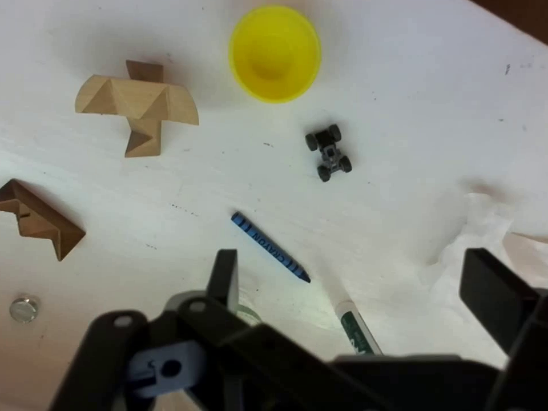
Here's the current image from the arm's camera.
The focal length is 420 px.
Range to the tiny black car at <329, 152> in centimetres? 31.0
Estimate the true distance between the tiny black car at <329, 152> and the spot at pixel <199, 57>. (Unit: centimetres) 11.4
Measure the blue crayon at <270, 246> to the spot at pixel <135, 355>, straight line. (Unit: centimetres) 23.1
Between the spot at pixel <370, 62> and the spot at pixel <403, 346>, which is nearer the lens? spot at pixel <370, 62>
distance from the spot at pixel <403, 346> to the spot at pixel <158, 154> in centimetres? 26.7
